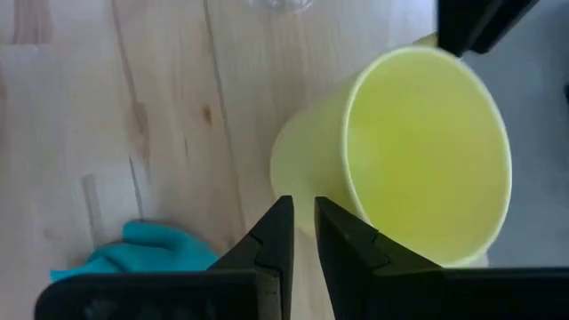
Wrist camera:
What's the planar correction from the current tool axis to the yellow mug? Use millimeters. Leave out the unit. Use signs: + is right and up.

+52, +4

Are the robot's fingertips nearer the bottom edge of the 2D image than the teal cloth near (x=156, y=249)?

no

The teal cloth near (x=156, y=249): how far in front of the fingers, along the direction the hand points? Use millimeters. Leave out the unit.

115

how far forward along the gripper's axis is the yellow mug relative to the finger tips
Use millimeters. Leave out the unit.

56

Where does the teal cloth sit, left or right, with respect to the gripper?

left

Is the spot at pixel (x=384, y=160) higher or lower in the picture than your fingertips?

higher

